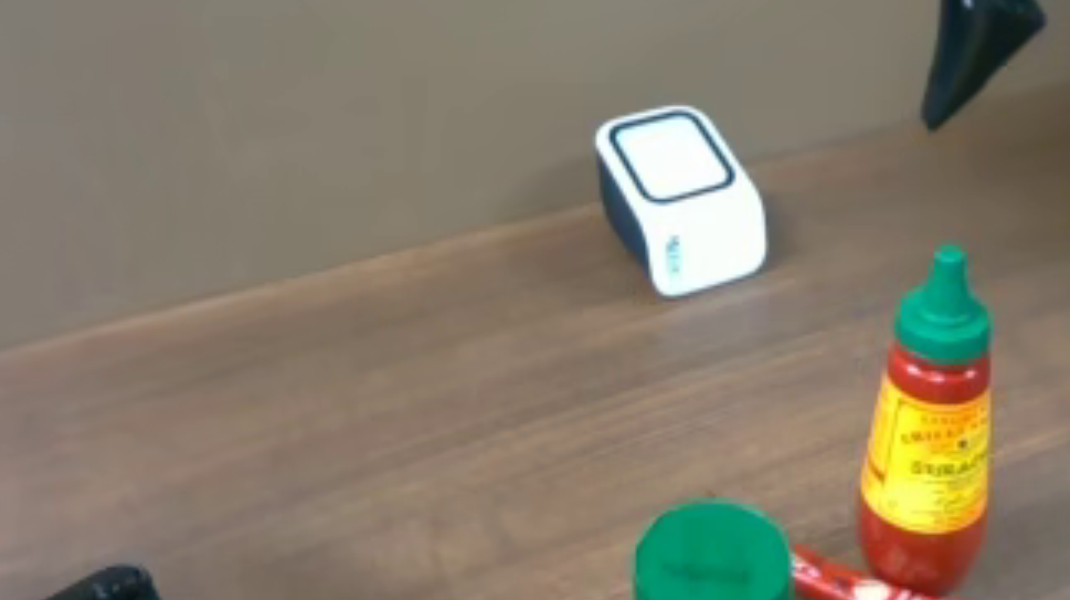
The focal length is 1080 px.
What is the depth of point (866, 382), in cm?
65.5
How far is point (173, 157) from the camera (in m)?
0.703
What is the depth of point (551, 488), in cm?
58.7
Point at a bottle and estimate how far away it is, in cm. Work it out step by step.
Position in the image: (929, 449)
Opposite edges: (877, 415), (989, 424)
Span in pixels = sqrt((989 - 877)**2 + (424 - 415)**2) = 112 px
Actual span ~ 4.9 cm
Depth = focal length * actual span / span in pixels = 1080 * 4.9 / 112 = 47.2 cm
